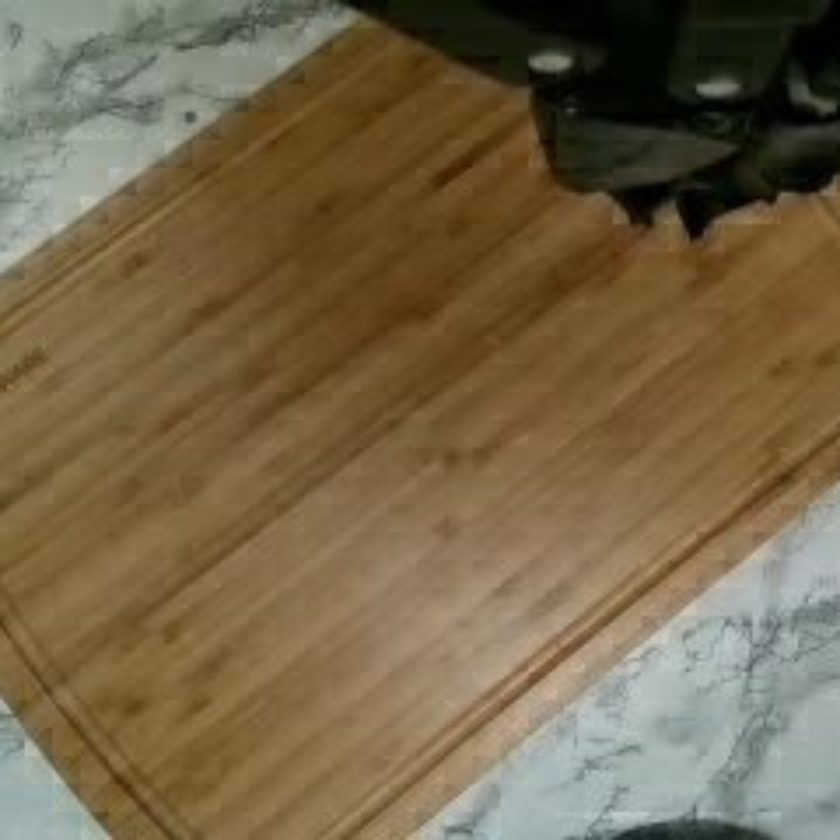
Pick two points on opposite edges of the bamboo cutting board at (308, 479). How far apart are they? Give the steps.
True size ≈ 33.4 cm
Edges: (9, 698), (648, 232)
Size in pixels = sqrt((648 - 9)^2 + (698 - 232)^2) = 791 px
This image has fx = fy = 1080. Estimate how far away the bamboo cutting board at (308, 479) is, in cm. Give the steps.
Distance from the camera = focal length * true size / size in pixels = 1080 * 33.4 / 791 = 45.6 cm
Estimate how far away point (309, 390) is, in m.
0.465
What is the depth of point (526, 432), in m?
0.463
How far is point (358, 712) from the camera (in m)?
0.445
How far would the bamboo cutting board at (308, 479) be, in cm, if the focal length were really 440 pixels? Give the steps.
Distance from the camera = focal length * true size / size in pixels = 440 * 33.4 / 791 = 18.6 cm
